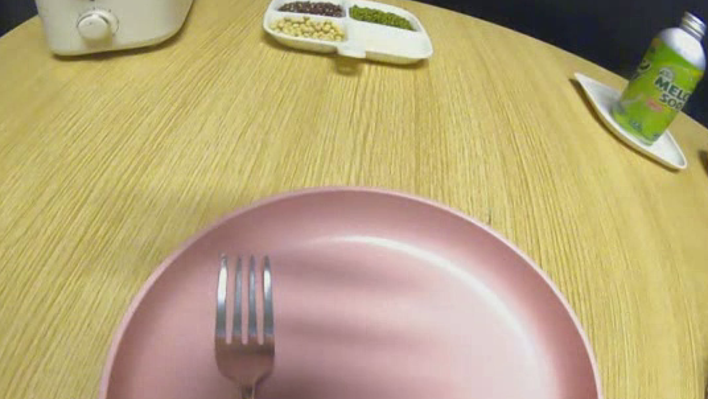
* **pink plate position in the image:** (424,340)
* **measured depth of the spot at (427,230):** 8.7 in
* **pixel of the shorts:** not in this picture
